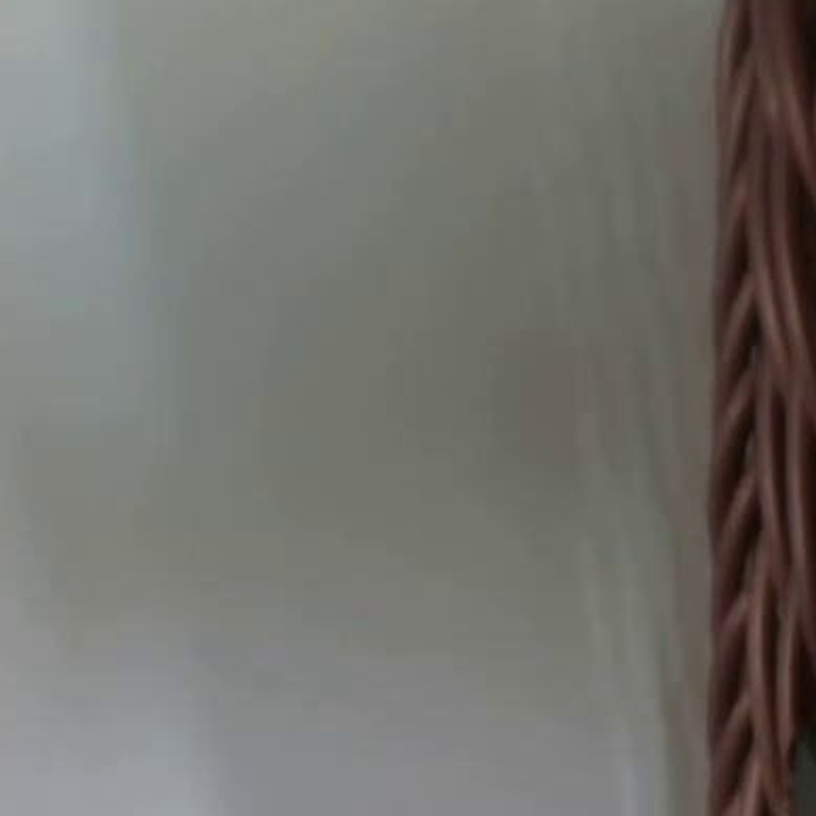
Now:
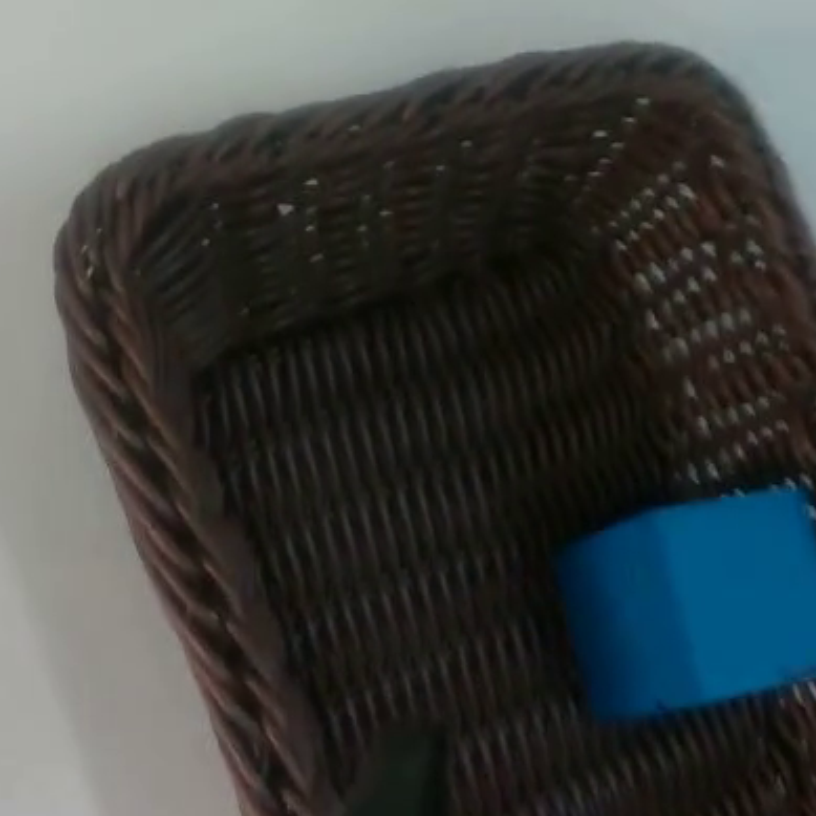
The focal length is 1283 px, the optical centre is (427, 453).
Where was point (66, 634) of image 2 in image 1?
[293, 368]
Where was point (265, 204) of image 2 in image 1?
out of view
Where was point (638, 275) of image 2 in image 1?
out of view
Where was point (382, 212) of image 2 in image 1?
out of view
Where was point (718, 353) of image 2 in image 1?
out of view
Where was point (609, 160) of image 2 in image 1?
out of view
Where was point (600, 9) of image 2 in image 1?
out of view
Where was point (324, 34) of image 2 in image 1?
out of view
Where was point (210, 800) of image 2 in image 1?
[512, 734]
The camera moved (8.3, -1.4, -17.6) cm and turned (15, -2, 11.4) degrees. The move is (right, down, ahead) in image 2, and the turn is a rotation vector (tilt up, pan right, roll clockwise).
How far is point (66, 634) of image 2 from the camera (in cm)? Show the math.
Same point in image 1: (293, 368)
Lens distortion: small
With the camera's turn undone = (293, 368) rotated by (-15, 2, -11.4) degrees = (355, 729)
Parallax in x = 355 - 66 = 289 px
Pixels from centre = 355 - 427 = -72 px
Depth = (focal length · move right - pixels from centre · move ahead) / parallax = (1283 · 8.3 - (-72) · (-17.6)) / 289 = (10648.9 - 1267.2) / 289 = 9381.7 / 289 = 32.5 cm
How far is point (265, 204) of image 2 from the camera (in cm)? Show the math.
Same point in image 1: out of view, so can't triangulate
Estimated depth ≈ 30.4 cm
